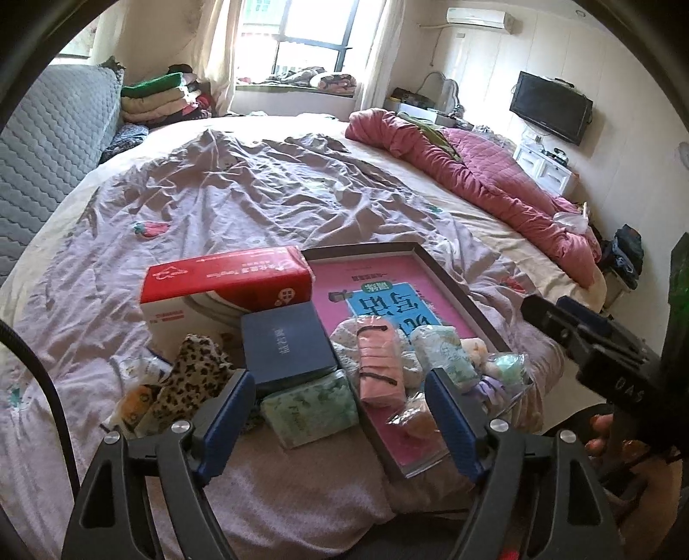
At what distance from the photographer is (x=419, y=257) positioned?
0.442 meters

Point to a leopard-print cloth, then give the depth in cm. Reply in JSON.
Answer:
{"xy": [189, 379], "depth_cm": 18.1}

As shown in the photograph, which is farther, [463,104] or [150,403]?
[463,104]

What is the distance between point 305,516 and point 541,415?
0.392m

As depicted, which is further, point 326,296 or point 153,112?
point 153,112

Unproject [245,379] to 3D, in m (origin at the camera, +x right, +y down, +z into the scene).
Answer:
(-0.042, 0.034, 0.105)

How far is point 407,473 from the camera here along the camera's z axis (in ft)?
0.615

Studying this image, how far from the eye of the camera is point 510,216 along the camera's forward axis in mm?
724

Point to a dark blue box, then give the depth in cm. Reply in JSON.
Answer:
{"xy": [286, 344], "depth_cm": 22.6}

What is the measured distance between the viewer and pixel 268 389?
20.8cm

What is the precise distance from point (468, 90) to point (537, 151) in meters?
1.272

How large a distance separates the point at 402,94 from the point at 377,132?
2.419 m

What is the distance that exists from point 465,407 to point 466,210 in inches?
32.17

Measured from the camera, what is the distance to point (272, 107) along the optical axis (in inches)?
87.44

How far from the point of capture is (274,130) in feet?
3.352

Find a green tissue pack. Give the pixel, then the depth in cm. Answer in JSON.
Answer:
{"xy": [310, 409], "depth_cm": 20.6}

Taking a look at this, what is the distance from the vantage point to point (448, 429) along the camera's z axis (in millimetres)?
86

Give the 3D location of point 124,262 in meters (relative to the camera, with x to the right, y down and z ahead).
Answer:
(-0.355, -0.064, 0.320)

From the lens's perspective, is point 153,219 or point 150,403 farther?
point 153,219

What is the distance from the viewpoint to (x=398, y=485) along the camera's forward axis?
0.657 ft
